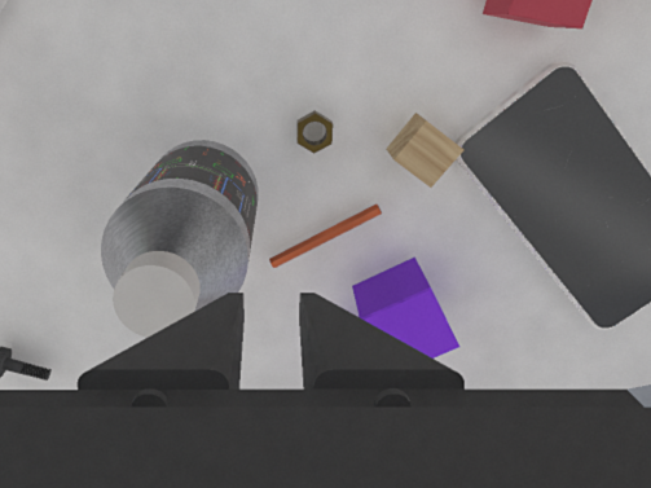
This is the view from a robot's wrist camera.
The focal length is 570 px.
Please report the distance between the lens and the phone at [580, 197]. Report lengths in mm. ~333 millimetres
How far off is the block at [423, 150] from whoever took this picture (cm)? ~29.8 centimetres
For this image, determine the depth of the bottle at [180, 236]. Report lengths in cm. ~21.8 centimetres
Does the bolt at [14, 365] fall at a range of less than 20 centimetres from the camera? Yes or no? No
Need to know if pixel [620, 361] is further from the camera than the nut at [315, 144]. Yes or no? Yes
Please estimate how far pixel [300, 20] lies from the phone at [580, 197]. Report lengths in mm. ~184 millimetres
